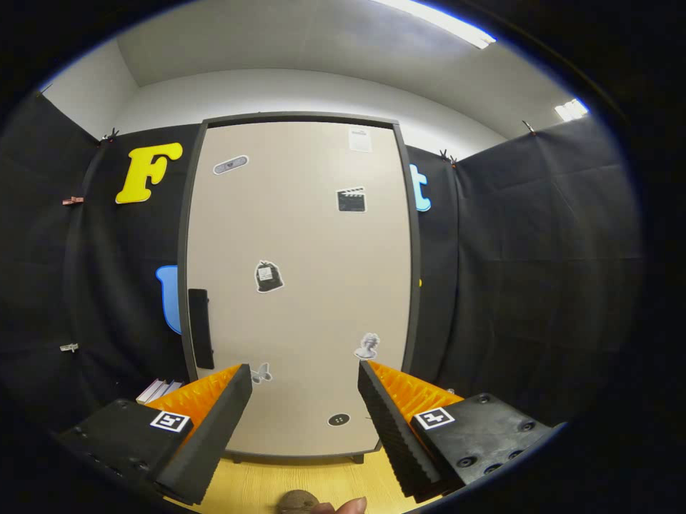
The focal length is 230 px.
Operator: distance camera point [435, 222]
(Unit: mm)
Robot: 1007 millimeters
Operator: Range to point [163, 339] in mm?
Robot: 652 millimeters
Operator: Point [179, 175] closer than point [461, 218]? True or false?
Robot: true
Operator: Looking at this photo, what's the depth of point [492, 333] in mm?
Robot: 852 millimeters
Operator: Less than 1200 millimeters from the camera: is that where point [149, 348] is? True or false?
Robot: true
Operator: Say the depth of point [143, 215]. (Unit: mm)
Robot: 672 millimeters
